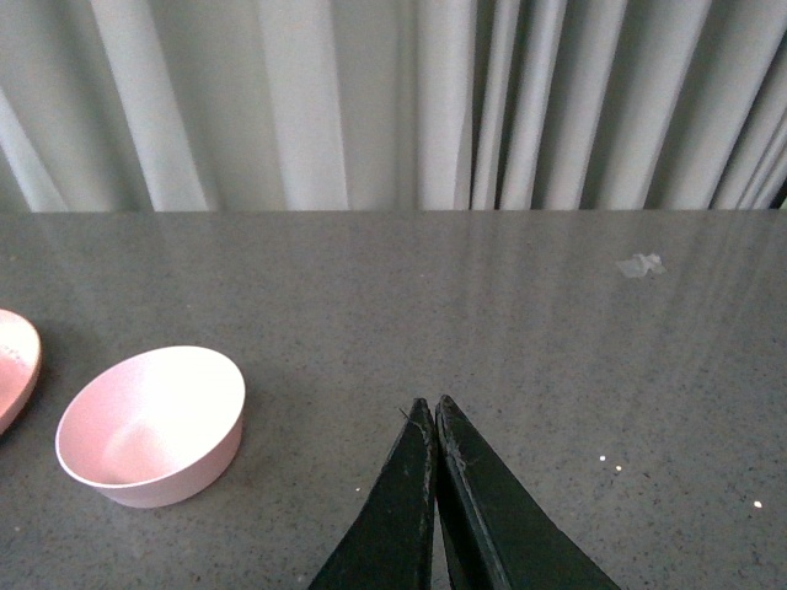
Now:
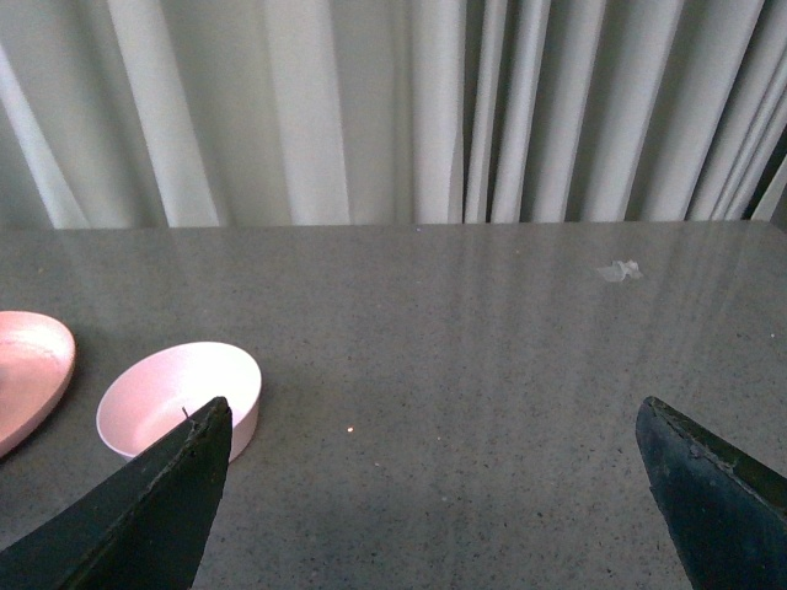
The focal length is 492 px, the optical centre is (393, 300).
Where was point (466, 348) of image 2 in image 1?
[474, 352]
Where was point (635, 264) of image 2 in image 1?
[657, 258]
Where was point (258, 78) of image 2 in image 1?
[249, 48]
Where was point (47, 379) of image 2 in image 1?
[10, 383]
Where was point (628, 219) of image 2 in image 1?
[649, 207]
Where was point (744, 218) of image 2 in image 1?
[773, 207]
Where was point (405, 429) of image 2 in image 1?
hidden
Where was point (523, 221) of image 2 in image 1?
[535, 208]
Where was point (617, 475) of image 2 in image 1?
[645, 504]
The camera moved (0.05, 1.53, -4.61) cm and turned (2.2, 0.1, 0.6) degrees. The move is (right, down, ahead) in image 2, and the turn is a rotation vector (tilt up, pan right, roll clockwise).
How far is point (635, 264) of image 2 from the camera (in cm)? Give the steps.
Match in image 1: (657, 258)
Lens distortion: small
With the camera's turn undone = (657, 258) rotated by (-2.2, -0.1, -0.6) degrees = (655, 274)
Disparity in x = 655 - 635 = 20 px
Pixels from centre = 655 - 393 = 262 px
Depth = (focal length * move right - pixels from centre * move ahead) / disparity = (492 * 0.05 - 262 * (-4.61)) / 20 = (24.6 - (-1207.82)) / 20 = 1232.42 / 20 = 61.6 cm
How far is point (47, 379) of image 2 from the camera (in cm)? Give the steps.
Match in image 1: (10, 383)
Lens distortion: small
With the camera's turn undone = (10, 383) rotated by (-2.2, -0.1, -0.6) degrees = (7, 407)
Disparity in x = 7 - 47 = -40 px
Pixels from centre = 7 - 393 = -386 px
Depth = (focal length * move right - pixels from centre * move ahead) / disparity = (492 * 0.05 - (-386) * (-4.61)) / (-40) = (24.6 - 1779.46) / (-40) = -1754.86 / (-40) = 43.9 cm
